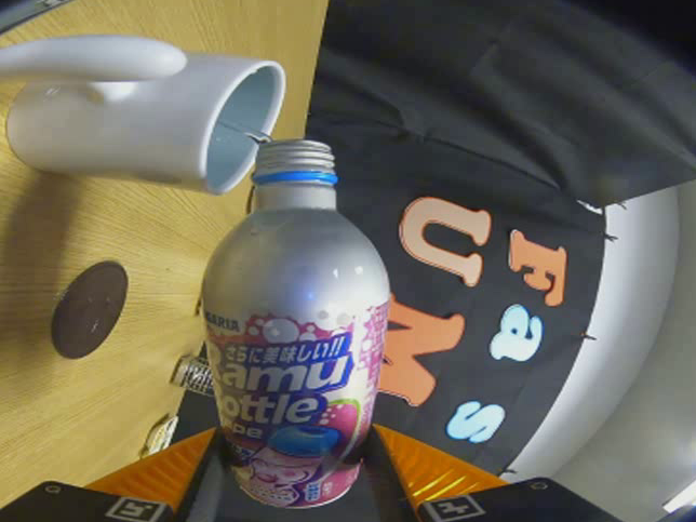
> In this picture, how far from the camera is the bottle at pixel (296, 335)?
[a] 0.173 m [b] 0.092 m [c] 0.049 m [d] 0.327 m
b
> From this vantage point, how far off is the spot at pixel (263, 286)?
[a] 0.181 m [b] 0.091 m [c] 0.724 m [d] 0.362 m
b
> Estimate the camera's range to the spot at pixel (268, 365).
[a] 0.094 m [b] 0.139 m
a
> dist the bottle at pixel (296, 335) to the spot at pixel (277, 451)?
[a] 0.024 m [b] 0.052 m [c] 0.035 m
b
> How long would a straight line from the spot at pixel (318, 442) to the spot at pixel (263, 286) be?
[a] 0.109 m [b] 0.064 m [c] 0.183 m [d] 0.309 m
b
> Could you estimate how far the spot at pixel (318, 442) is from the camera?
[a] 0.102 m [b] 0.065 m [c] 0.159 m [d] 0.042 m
a
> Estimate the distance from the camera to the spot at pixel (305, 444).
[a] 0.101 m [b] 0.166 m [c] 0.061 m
a
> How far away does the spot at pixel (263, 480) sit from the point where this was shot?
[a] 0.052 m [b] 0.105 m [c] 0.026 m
b
